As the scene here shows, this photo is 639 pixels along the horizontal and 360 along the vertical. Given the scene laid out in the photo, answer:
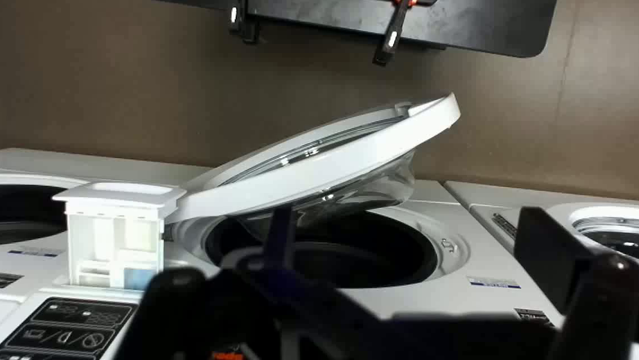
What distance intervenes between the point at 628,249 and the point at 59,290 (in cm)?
106.1

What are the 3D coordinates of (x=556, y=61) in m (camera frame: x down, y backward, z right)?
(-0.363, -1.253, 0.724)

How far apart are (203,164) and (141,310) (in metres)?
1.349

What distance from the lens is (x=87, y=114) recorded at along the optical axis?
4.558 ft

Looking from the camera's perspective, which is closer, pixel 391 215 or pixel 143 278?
pixel 143 278

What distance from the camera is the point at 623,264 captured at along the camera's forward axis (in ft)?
0.371

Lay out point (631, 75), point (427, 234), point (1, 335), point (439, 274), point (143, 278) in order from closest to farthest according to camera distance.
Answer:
point (1, 335) < point (143, 278) < point (439, 274) < point (427, 234) < point (631, 75)

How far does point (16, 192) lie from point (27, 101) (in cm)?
48.8

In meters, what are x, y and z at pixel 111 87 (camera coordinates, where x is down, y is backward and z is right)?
(-0.304, -1.362, -0.679)

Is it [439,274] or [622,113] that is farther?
[622,113]

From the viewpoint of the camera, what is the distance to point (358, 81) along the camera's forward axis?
4.277ft

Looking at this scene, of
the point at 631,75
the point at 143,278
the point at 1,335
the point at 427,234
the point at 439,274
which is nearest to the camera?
the point at 1,335

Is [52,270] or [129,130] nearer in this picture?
[52,270]

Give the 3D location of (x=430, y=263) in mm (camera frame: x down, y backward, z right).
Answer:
(146, -724, 195)

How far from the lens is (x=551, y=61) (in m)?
1.254

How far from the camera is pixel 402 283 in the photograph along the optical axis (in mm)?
623

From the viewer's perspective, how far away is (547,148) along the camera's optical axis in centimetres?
130.9

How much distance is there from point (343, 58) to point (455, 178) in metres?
0.530

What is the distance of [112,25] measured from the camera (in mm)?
1318

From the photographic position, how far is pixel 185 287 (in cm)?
10.4

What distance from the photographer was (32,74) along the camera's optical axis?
53.94 inches

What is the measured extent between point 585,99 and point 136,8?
1428 mm

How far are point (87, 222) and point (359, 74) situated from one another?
95.1cm
